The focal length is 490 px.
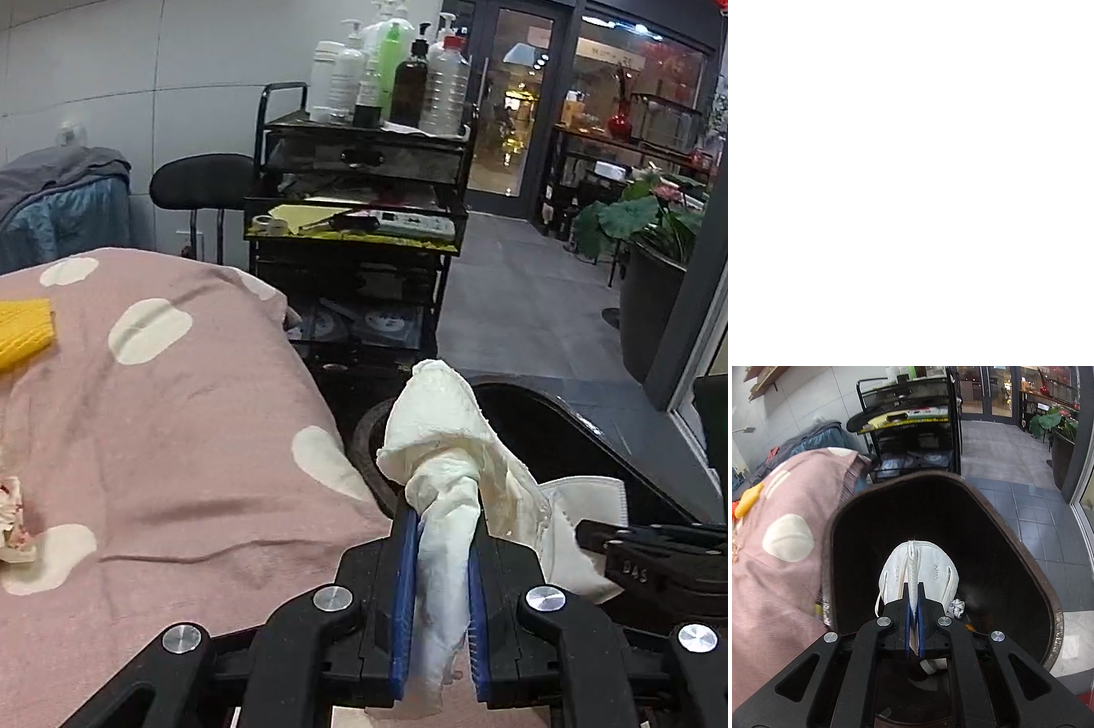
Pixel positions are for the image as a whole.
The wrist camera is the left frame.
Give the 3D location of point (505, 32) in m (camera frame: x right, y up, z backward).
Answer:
(1.078, 2.850, -3.380)

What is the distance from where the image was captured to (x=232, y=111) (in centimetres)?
111.5

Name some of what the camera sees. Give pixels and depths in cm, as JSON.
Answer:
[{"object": "black cart", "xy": [359, 229], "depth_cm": 66.9}]

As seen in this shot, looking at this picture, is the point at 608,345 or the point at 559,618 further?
the point at 608,345

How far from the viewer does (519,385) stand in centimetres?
42.7

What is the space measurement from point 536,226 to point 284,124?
380.3cm

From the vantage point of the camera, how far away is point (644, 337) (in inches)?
71.65

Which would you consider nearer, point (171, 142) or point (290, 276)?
point (290, 276)

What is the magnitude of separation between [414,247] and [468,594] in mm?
640

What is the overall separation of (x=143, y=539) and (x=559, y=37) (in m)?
4.573

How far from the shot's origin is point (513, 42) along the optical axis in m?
3.418

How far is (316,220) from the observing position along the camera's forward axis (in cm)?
68.0

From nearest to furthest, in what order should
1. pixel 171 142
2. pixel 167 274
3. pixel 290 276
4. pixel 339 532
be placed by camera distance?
1. pixel 339 532
2. pixel 167 274
3. pixel 290 276
4. pixel 171 142

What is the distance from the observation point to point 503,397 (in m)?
0.432

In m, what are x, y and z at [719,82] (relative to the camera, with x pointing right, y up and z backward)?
(3.129, 2.701, -3.100)

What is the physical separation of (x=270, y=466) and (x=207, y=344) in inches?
5.09

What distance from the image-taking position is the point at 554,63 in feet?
11.219

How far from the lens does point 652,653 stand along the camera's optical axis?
0.061 meters
